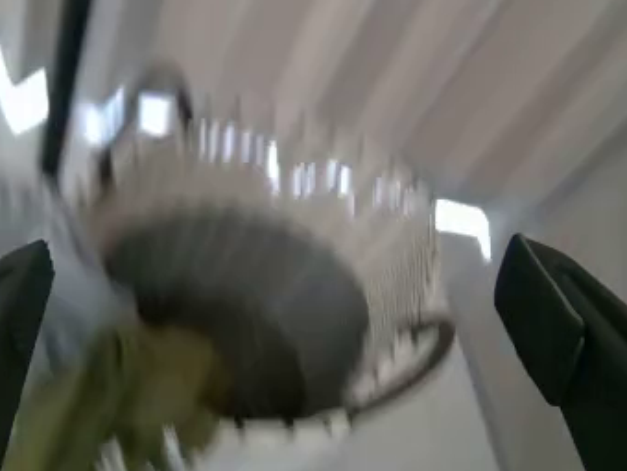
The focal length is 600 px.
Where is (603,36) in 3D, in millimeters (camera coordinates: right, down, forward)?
(513, -353, 1167)

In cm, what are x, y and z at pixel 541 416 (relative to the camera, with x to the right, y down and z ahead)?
(38.2, 30.8, 104.9)

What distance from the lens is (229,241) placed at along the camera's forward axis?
0.79 meters

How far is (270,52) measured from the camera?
1185mm

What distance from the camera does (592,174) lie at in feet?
3.88

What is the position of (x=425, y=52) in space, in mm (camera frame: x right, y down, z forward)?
(202, -337, 1170)

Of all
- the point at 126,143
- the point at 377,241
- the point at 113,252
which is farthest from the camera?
the point at 377,241

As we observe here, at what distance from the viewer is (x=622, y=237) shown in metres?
1.05

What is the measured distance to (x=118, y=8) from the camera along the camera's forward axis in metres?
1.06

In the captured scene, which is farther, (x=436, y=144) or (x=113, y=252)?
(x=436, y=144)

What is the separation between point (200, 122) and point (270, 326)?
1.190 ft

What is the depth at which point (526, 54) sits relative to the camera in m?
1.19

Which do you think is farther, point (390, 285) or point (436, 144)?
point (436, 144)

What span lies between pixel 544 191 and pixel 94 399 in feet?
4.00

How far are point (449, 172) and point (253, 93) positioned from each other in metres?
0.47

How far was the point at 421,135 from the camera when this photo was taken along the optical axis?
1.30m

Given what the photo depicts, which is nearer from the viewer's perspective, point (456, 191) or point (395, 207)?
point (395, 207)

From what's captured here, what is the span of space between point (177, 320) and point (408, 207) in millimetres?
353

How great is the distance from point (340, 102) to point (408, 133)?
16.4 centimetres

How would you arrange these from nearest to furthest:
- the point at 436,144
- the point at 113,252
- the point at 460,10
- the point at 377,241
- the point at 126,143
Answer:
the point at 126,143 < the point at 113,252 < the point at 377,241 < the point at 460,10 < the point at 436,144

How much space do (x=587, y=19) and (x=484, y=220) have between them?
0.49 meters

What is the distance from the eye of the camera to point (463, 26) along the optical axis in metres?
1.14

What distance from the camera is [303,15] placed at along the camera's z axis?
1141mm
